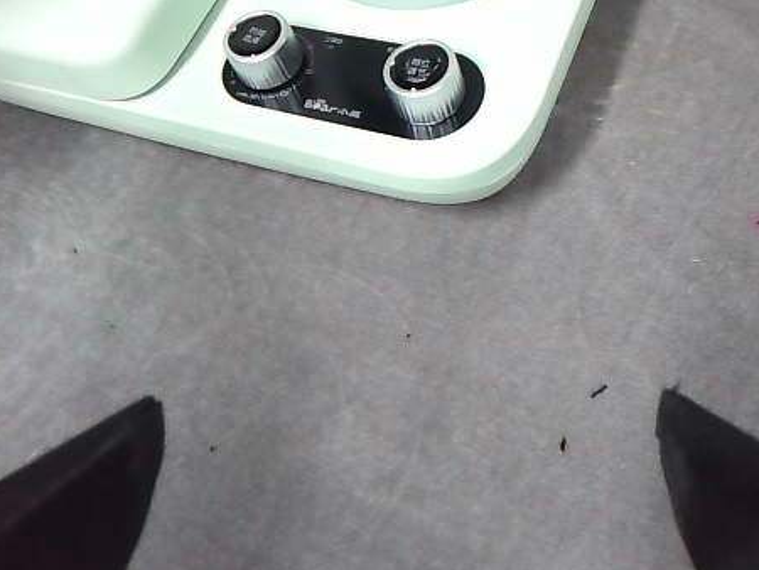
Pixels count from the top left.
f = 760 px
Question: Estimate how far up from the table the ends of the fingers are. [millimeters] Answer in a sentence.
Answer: To bring its tips level with the table, the hand must descend 201 mm.

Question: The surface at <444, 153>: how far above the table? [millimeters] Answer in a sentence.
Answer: Relative to the table, the height of the surface at <444, 153> is 54 mm.

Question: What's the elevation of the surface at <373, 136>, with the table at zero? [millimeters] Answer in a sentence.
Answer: The surface at <373, 136> is 55 mm above the table.

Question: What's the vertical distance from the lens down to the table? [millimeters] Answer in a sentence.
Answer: The camera is 321 mm above the table.

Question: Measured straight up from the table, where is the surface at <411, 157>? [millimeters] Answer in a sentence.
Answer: Relative to the table, the height of the surface at <411, 157> is 53 mm.

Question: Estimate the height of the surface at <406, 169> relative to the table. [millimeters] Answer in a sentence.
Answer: Measured up from the table, the surface at <406, 169> is at 51 mm.

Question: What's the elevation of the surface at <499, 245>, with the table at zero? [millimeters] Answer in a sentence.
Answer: The surface at <499, 245> is 0 mm above the table.

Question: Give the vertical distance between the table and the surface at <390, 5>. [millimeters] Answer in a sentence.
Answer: Measured up from the table, the surface at <390, 5> is at 57 mm.

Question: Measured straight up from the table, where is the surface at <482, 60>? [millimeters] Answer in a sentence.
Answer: The surface at <482, 60> is 55 mm above the table.

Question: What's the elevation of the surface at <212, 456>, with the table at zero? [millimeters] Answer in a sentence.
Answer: Measured up from the table, the surface at <212, 456> is at 0 mm.

